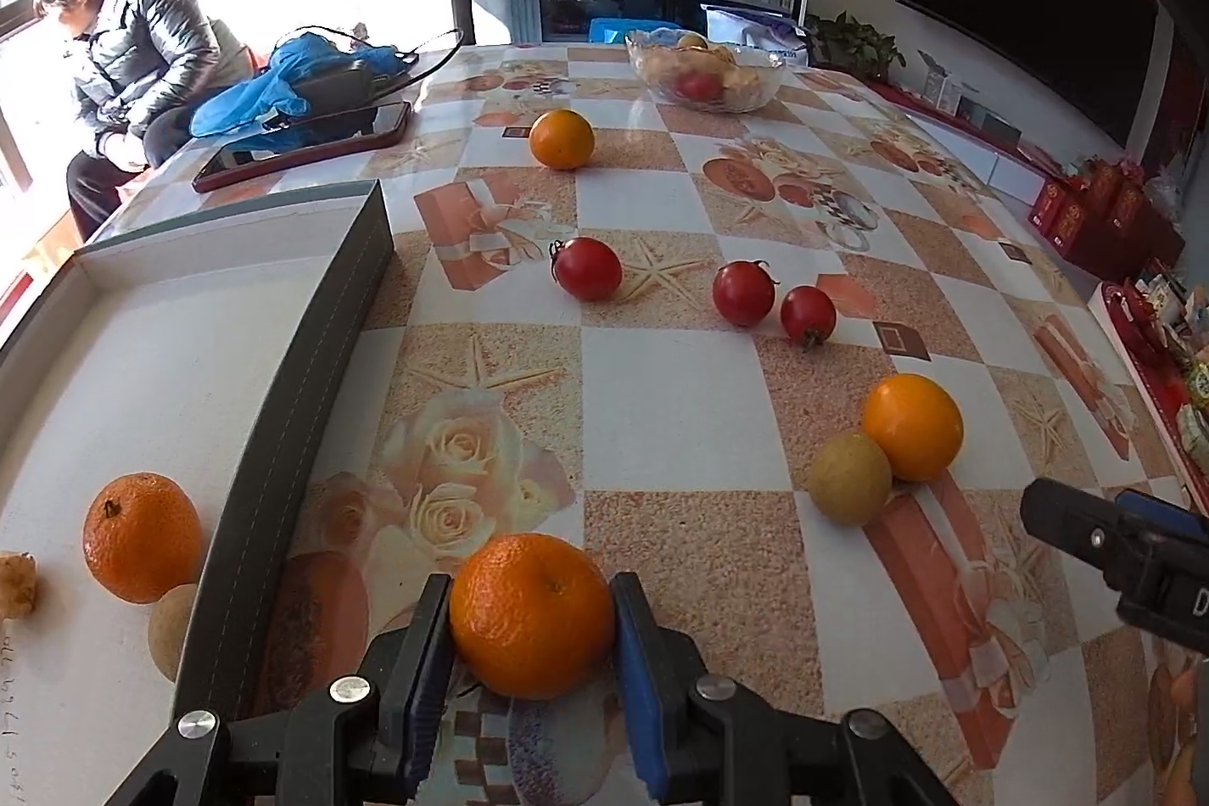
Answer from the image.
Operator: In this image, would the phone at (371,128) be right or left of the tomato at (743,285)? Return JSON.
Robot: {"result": "left"}
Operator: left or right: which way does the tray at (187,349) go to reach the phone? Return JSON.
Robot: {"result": "right"}
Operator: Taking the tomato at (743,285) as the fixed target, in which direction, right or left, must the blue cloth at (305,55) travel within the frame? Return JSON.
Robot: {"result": "right"}
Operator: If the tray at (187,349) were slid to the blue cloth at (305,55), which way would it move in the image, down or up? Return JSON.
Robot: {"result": "up"}
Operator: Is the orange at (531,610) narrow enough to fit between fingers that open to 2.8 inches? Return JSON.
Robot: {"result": true}
